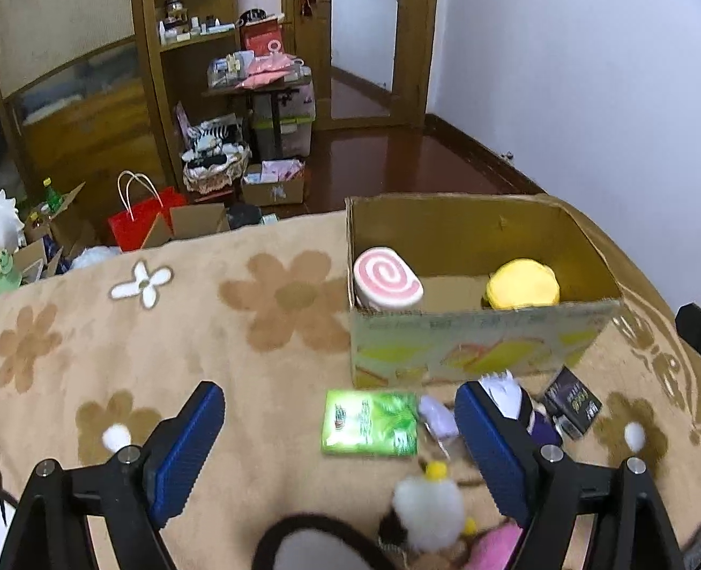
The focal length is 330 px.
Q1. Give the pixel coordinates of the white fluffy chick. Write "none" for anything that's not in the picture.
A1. <428, 509>

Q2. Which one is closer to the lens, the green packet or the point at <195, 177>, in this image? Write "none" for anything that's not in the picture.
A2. green packet

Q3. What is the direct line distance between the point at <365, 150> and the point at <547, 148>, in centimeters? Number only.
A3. 94.8

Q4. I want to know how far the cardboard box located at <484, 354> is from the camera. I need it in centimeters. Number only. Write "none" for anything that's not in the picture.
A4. 24.8

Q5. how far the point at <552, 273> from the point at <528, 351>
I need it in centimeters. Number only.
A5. 11.6

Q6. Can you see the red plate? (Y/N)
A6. N

